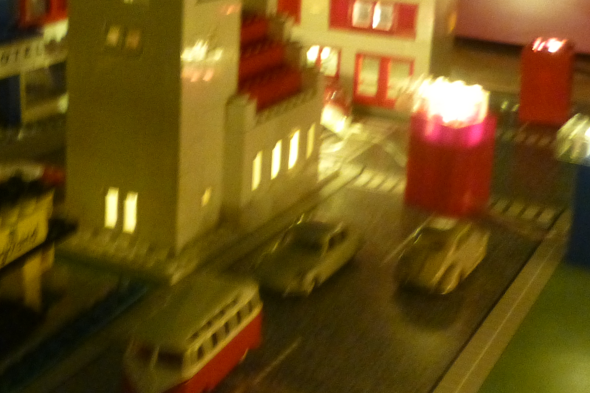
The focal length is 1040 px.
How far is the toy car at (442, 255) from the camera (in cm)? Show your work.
Endpoints: (401, 255), (484, 255)
Real span ≈ 3.0 cm
Apparent span = 484 − 401 = 83 px
Depth = focal length × real span ÷ apparent span = 1040 × 3.0 ÷ 83 = 37.6 cm
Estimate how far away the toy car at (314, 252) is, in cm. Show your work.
Endpoints: (266, 289), (345, 223)
Real span ≈ 3.7 cm
Apparent span = √((345 − 266)² + (289 − 223)²) = 103 px
Depth = focal length × real span ÷ apparent span = 1040 × 3.7 ÷ 103 = 37.4 cm
